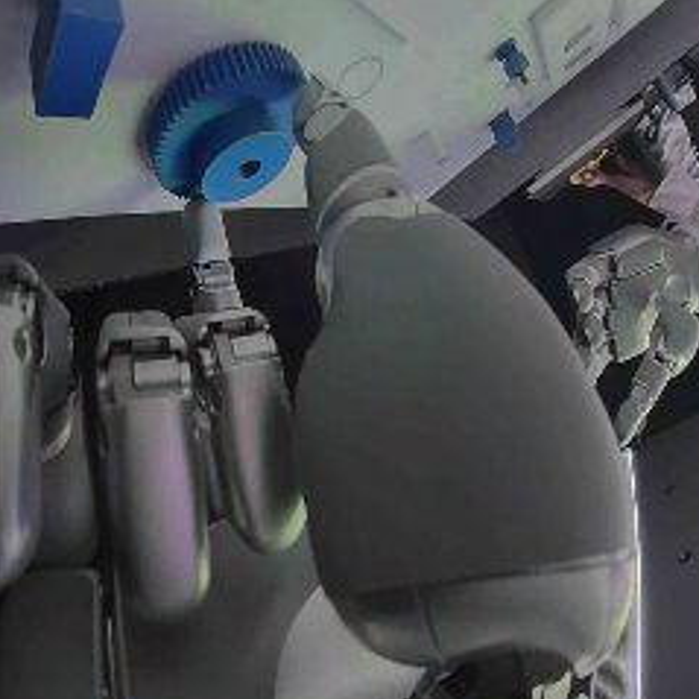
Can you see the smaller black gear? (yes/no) No
